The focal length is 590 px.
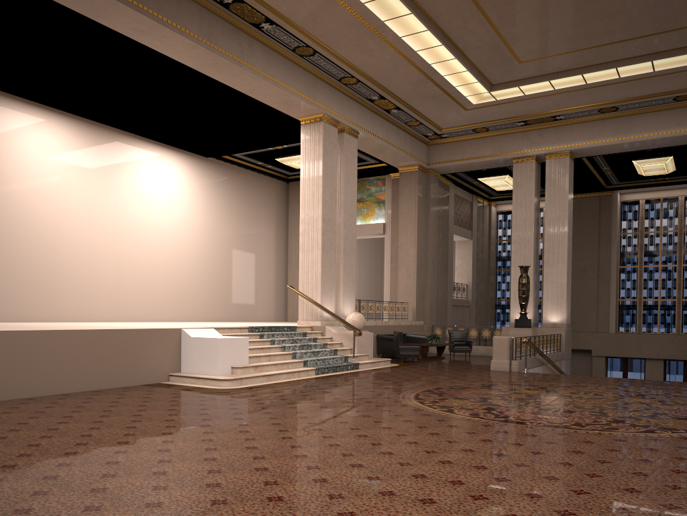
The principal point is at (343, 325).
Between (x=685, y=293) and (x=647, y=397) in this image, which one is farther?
(x=685, y=293)

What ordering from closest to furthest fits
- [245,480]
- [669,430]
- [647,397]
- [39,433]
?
[245,480] → [39,433] → [669,430] → [647,397]

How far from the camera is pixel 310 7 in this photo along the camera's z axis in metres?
11.7

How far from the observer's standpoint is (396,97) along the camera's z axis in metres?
16.3

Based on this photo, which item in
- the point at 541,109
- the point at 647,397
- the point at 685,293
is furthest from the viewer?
the point at 685,293

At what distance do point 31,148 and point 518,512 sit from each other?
48.6 feet

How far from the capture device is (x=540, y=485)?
14.4ft

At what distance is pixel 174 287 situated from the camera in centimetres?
1832

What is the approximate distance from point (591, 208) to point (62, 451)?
2331 centimetres

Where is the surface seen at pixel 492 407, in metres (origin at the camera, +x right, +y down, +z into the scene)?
(2.08, 1.14, 8.24)

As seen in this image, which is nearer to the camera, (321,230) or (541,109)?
(321,230)

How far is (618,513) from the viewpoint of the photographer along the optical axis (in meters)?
3.78

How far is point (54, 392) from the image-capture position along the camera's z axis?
348 inches

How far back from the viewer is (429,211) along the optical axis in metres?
20.5

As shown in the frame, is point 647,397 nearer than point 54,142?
Yes

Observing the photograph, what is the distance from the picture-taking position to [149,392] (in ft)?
30.2

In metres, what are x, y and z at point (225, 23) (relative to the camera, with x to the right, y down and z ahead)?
(-2.36, -6.05, 11.86)

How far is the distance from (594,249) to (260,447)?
2184 cm

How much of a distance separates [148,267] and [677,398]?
14010 mm

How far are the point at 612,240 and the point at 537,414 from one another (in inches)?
731

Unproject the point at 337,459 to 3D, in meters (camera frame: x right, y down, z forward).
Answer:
(-0.06, 1.15, 5.11)

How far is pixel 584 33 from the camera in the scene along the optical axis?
505 inches

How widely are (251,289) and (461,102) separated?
9.56 metres
